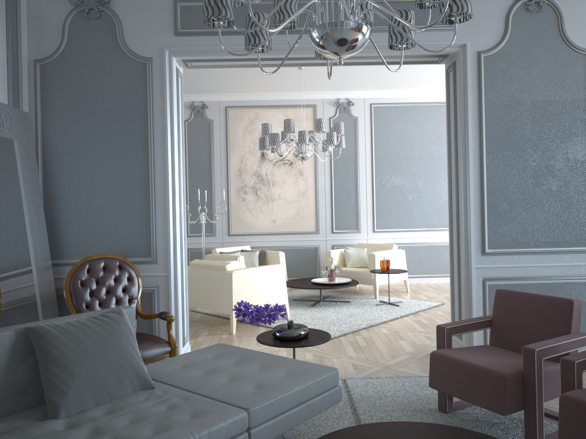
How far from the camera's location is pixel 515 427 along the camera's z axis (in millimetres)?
2463

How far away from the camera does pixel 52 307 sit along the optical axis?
3364mm

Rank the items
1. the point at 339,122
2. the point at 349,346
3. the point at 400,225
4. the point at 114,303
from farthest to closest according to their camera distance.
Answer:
the point at 400,225 > the point at 339,122 > the point at 349,346 > the point at 114,303

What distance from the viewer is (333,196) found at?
7209 mm

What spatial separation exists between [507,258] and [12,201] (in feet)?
10.8

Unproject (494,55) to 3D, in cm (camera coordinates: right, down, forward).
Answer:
(142, -109, 358)

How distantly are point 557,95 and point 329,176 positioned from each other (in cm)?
388

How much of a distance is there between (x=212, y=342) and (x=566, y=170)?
3036mm

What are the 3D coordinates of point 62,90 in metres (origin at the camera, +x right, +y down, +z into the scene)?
(-1.61, -0.84, 3.54)

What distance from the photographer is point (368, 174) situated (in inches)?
284

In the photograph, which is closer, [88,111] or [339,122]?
[88,111]

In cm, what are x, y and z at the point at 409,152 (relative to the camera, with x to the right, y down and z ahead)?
(166, -82, 723)

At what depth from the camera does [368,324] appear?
4680mm

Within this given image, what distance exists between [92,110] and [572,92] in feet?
11.1

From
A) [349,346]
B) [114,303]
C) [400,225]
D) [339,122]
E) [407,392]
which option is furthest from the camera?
[400,225]

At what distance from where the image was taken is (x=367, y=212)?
7.22m

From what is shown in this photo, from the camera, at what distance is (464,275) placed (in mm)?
3597

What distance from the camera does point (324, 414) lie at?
2.68 meters

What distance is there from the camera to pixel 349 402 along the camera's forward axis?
2.84m

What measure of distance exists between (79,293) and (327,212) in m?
4.47

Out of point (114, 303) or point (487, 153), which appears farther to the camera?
point (487, 153)

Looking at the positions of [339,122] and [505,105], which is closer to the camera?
[505,105]

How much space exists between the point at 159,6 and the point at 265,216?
157 inches
